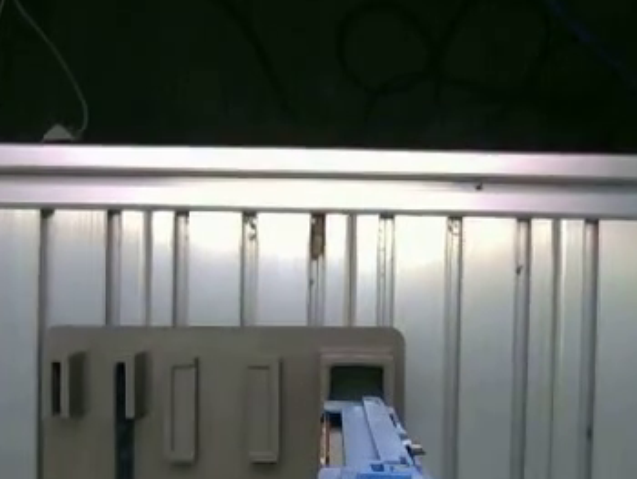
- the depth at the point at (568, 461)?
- approx. 1.3 ft
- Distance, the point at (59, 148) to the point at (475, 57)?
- approx. 3.2 ft
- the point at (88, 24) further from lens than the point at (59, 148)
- yes
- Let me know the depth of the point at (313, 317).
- approx. 1.4 ft
